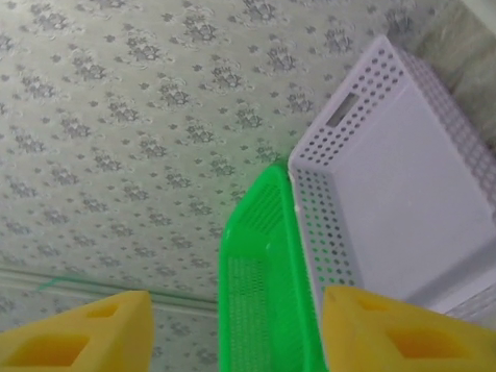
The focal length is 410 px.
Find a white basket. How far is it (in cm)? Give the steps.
Pixel: (411, 213)
Opposite edges: (308, 269), (485, 146)
Size in the image = sqrt((485 - 308)**2 + (269 - 146)**2) = 216 px
Real size ~ 25.6 cm
Depth = focal length * real size / size in the image = 410 * 25.6 / 216 = 48.6 cm
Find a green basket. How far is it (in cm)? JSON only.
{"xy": [271, 355], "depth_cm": 69.9}
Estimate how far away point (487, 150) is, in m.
0.414
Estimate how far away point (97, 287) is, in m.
0.932
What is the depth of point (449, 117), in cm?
42.3
